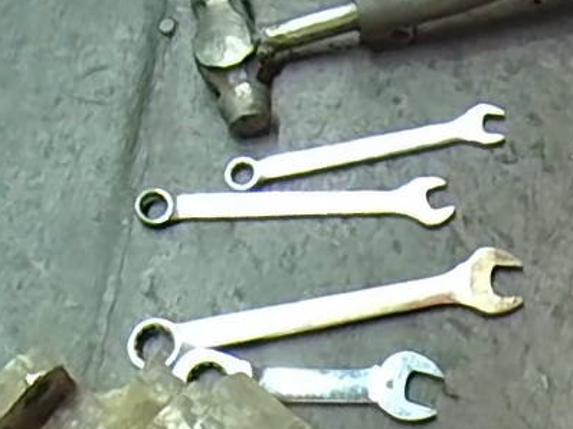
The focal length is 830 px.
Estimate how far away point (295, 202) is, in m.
0.441
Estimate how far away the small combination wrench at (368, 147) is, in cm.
45.5
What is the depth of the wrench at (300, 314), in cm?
42.7
